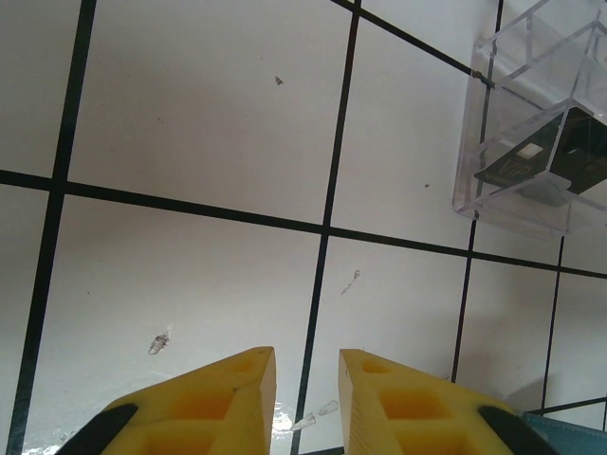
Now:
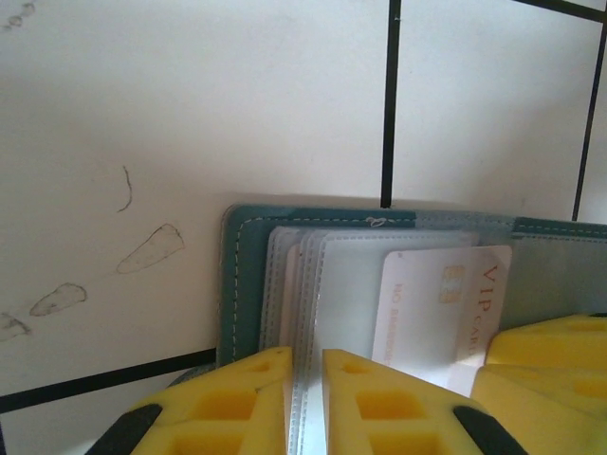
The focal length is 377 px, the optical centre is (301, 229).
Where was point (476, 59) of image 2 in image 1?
[499, 293]
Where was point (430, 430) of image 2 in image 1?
on the gripper
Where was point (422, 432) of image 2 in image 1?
on the gripper
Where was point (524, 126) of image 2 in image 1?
[519, 325]
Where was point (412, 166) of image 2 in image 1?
[468, 347]
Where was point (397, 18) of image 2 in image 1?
[468, 277]
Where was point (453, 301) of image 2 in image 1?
hidden
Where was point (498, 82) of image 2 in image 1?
[508, 303]
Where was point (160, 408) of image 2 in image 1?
on the gripper
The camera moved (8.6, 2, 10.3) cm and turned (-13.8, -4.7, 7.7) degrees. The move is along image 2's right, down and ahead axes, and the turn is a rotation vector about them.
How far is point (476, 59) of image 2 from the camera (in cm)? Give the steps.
Match in image 1: (499, 293)
Lens distortion: small
Without the rotation = (499, 293) rotated by (13.8, 4.7, -7.7) degrees = (541, 172)
Parallax in y = 172 − 59 = 113 px
Pixels from centre = 172 − 229 = -57 px
Depth = (focal length × move down − pixels from centre × move ahead) ÷ parallax = (377 × 2 − (-57) × 10.3) ÷ 113 = (754 − (-587.1)) ÷ 113 = 1341.1 ÷ 113 = 11.9 cm
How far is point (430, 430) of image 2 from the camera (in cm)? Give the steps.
Match in image 1: it moves with the camera, so can't triangulate
Depth ≈ 5.7 cm
